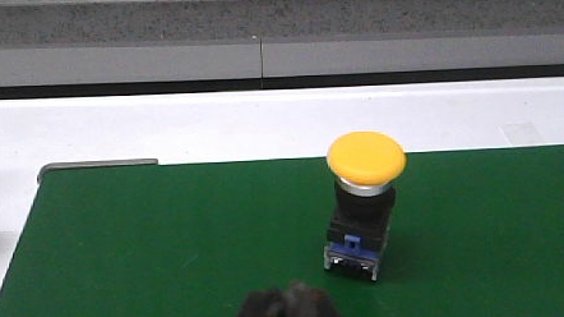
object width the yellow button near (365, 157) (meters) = 0.037
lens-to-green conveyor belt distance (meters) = 0.355
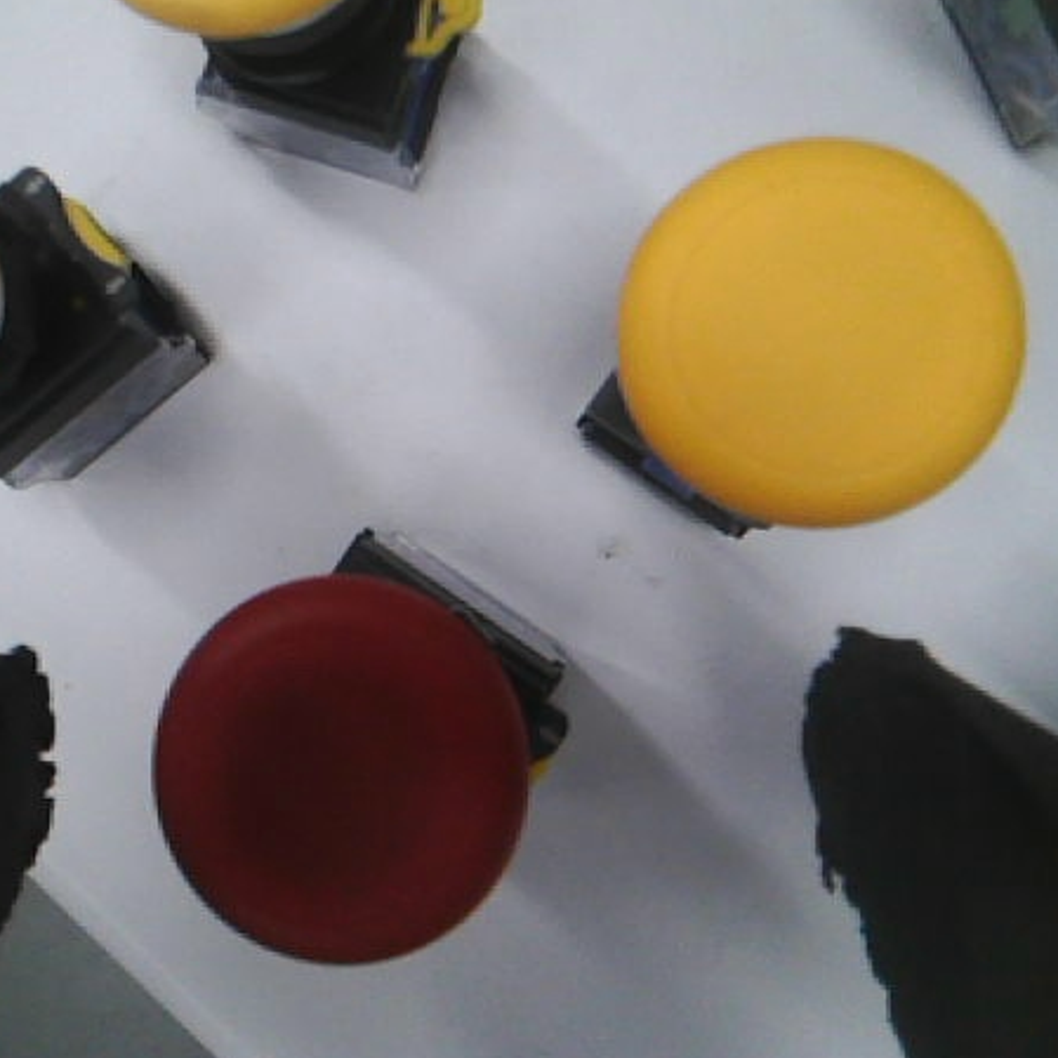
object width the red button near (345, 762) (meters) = 0.037
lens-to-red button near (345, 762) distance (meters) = 0.114
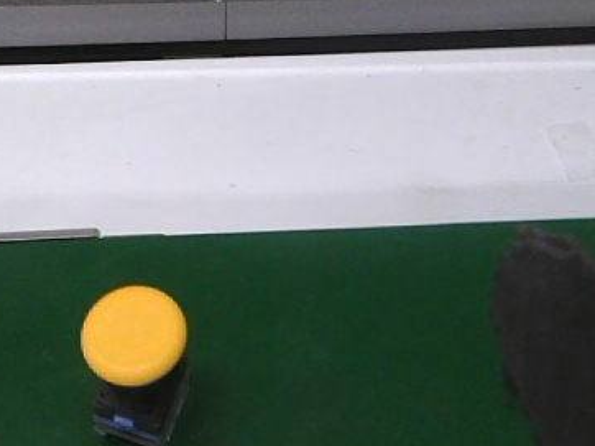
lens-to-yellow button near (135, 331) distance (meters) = 0.291
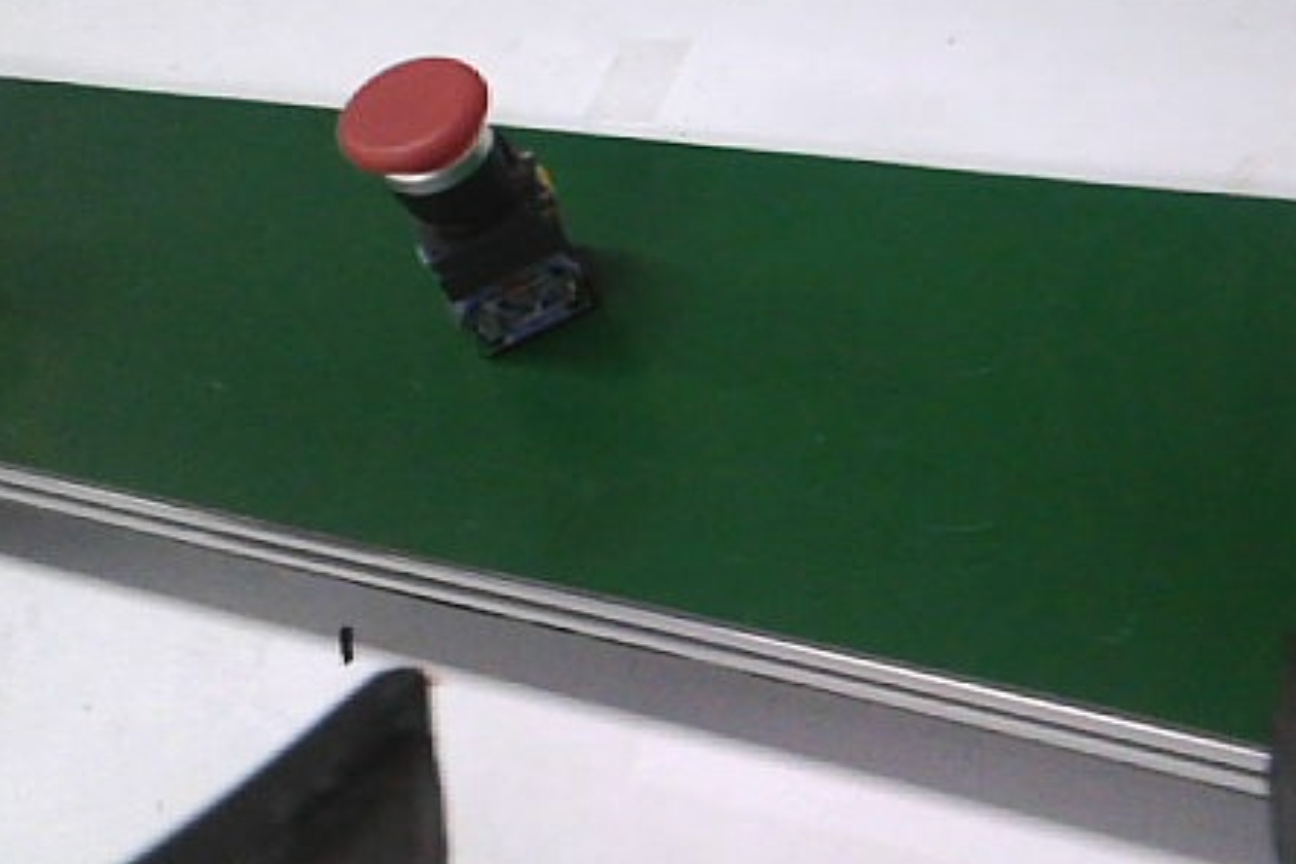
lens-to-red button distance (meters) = 0.326
